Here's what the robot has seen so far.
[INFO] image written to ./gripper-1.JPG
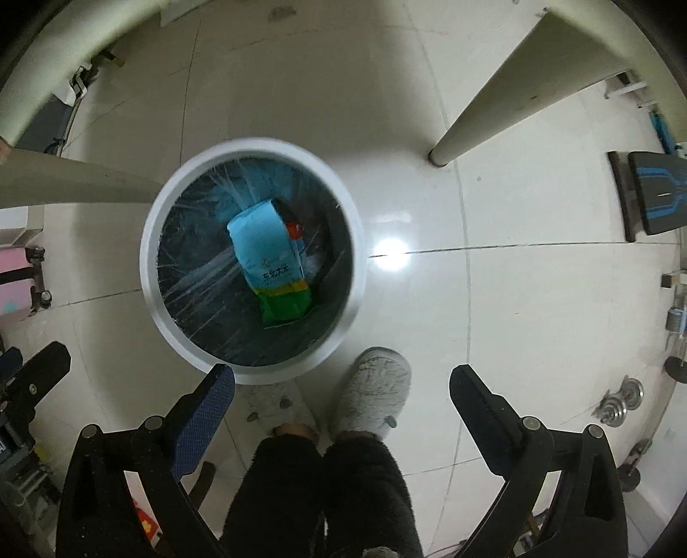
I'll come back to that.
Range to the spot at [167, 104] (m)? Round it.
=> 0.40
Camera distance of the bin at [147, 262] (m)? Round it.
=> 0.24
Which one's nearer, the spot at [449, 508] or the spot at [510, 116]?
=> spot at [510, 116]
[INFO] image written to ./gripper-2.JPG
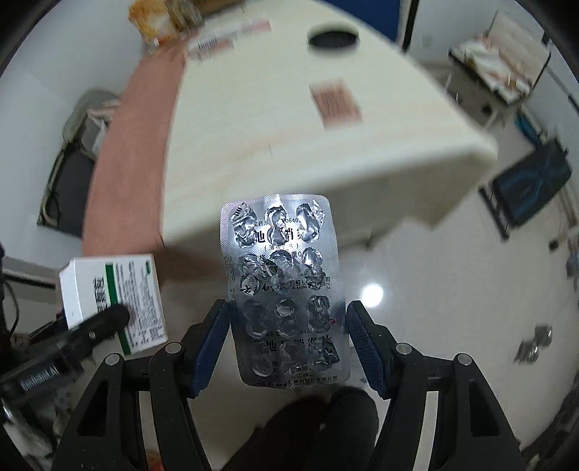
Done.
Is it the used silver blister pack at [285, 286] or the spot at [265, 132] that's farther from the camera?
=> spot at [265, 132]
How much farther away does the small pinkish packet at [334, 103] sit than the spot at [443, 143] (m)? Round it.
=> 0.04
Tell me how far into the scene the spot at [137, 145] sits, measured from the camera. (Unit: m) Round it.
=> 0.32
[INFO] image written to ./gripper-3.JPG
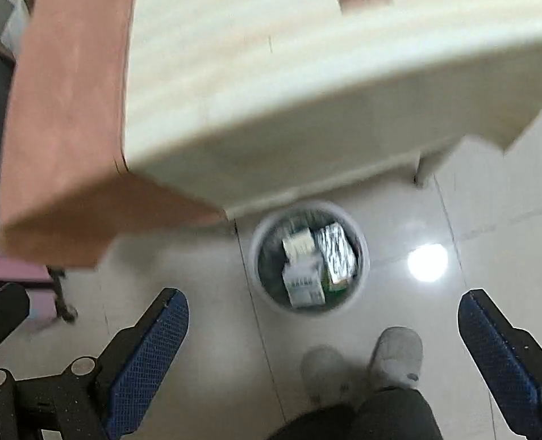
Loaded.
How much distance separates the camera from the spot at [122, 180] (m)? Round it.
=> 0.35
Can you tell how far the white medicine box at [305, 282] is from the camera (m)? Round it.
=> 0.74
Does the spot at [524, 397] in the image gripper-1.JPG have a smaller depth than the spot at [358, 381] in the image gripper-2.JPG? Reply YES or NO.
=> YES
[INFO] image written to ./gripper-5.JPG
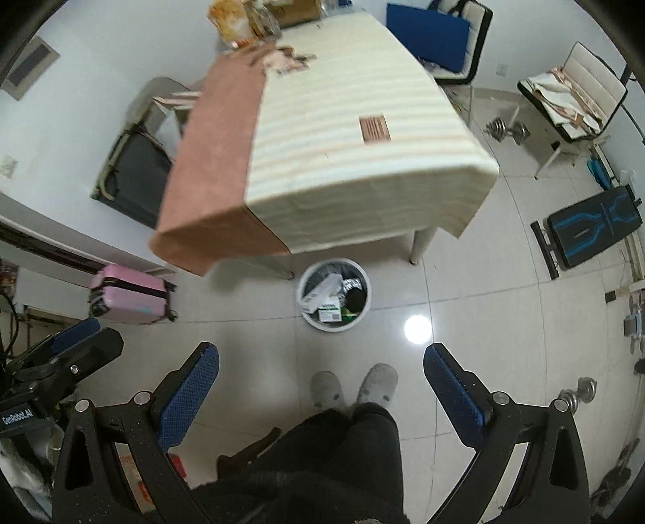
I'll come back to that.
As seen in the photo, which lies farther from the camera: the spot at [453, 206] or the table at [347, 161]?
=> spot at [453, 206]
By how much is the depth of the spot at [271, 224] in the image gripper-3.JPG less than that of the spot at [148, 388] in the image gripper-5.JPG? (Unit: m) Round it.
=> 0.45
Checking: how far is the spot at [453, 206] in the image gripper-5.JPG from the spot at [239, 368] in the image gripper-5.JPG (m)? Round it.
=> 1.12
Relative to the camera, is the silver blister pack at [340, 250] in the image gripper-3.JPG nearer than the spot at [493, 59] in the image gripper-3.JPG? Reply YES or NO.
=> NO
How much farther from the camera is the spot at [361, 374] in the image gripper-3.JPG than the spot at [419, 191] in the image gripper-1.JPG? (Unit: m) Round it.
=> 0.43
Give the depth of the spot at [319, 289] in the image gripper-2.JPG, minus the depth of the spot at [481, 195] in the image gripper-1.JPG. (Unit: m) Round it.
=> -0.34
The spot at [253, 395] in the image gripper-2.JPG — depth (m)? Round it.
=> 0.83
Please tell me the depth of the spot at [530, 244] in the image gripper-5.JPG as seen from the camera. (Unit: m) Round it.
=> 0.93
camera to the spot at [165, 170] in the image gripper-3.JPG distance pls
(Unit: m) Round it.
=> 0.35
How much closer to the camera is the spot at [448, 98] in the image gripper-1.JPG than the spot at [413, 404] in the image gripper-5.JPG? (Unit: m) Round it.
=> 0.49
